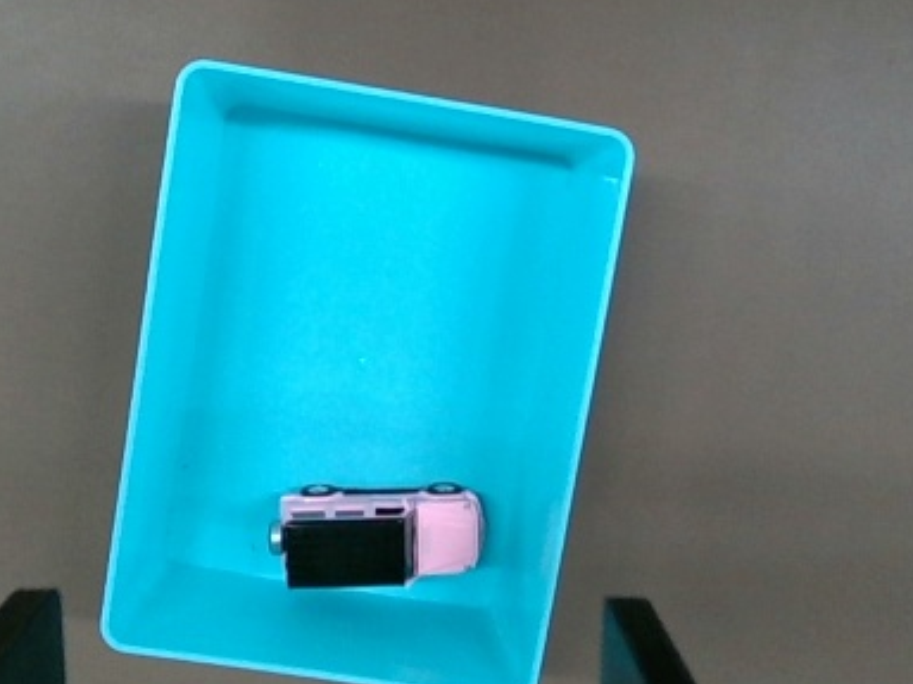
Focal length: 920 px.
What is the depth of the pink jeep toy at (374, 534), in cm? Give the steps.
Actual size ≈ 12.9 cm
Edge pixels: (269, 536), (481, 532)
Size in the image = √((481 - 269)² + (536 - 532)²) = 212 px
Distance = focal length · actual size / size in the image = 920 · 12.9 / 212 = 56.0 cm
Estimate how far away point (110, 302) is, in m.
0.58
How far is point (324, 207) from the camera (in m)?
0.57
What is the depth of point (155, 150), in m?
0.57
